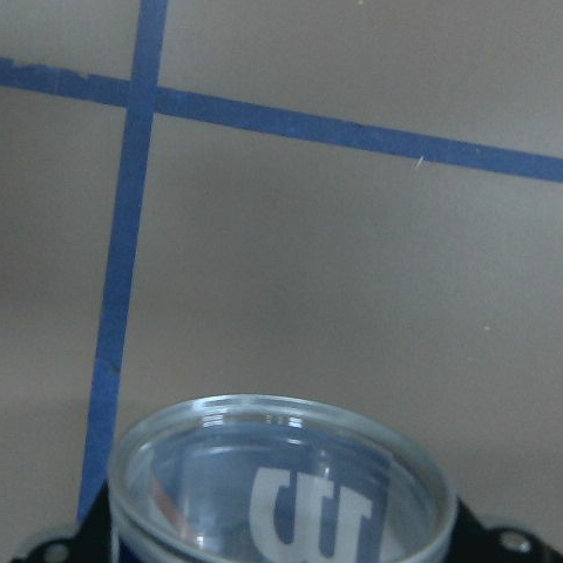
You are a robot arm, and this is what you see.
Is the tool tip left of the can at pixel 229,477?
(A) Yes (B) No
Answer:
B
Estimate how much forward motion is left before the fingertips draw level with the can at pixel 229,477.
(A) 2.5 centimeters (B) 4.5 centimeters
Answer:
A
